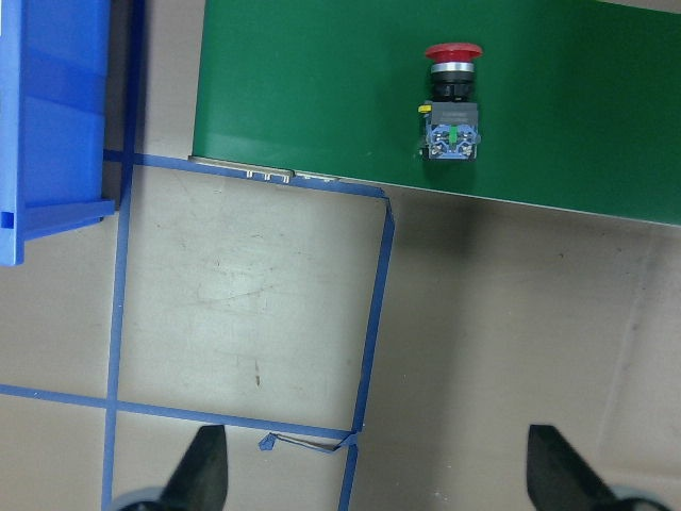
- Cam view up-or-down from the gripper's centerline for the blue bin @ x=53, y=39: Up
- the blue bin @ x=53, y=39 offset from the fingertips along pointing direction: 7.9 inches
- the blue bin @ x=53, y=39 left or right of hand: Left
